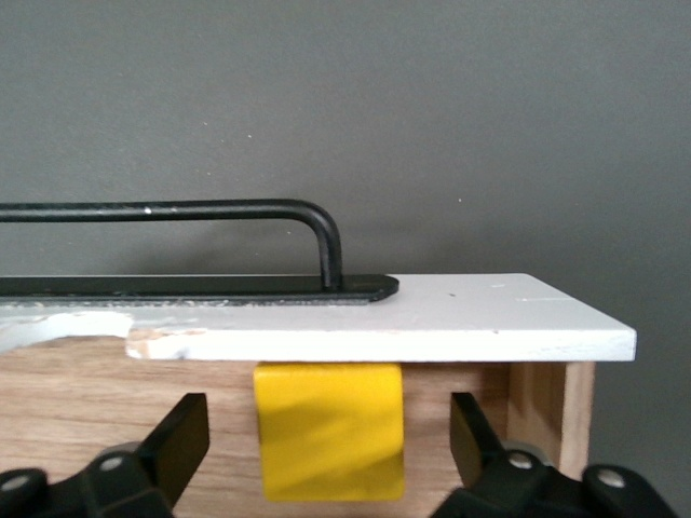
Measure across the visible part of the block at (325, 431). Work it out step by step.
True span ≈ 4.8 cm
Endpoints: (260, 432), (403, 431)
Span in pixels = √((403 − 260)² + (432 − 431)²) = 143 px
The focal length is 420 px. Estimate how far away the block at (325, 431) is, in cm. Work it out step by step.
Distance = focal length × true span / span in pixels = 420 × 4.8 / 143 = 14.1 cm
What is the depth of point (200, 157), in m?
0.288
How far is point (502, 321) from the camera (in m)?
0.120
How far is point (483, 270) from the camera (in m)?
0.299
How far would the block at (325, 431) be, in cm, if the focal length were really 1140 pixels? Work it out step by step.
Distance = focal length × true span / span in pixels = 1140 × 4.8 / 143 = 38.3 cm
